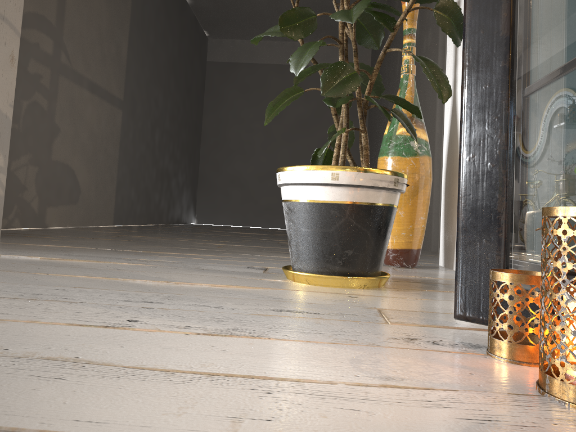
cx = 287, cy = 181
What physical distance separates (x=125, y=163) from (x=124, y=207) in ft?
1.40

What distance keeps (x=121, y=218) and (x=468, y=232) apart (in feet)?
14.5

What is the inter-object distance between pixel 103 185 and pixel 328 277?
357 centimetres

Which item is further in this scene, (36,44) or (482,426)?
(36,44)

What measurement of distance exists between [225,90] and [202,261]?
21.6 ft

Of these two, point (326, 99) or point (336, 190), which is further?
point (326, 99)

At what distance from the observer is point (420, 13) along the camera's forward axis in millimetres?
4102

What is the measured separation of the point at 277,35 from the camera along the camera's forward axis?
1508mm

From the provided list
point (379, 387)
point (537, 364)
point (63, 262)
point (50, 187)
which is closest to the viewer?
point (379, 387)

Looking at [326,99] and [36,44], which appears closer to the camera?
[326,99]

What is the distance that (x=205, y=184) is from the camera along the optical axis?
7.89 metres

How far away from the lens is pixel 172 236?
10.9ft

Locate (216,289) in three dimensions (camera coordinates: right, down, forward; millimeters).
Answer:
(-158, 236, 1096)

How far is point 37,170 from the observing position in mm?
3296

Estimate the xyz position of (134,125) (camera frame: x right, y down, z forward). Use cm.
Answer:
(-154, -57, 501)

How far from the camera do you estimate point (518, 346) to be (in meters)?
0.61

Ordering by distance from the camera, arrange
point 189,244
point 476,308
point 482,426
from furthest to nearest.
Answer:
point 189,244 > point 476,308 > point 482,426

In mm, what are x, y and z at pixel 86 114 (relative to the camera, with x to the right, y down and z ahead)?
(-1601, -536, 3951)

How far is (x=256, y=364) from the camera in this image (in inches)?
21.5

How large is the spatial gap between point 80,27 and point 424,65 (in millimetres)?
3321

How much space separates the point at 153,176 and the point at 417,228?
434 cm

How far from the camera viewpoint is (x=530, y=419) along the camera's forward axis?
43cm

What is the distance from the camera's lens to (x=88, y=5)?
3.89 metres
